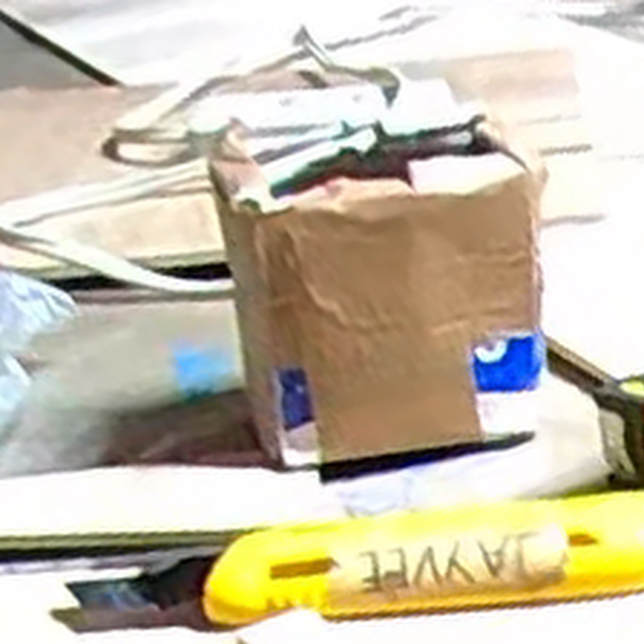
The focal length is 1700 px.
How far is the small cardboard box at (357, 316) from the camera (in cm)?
50.4
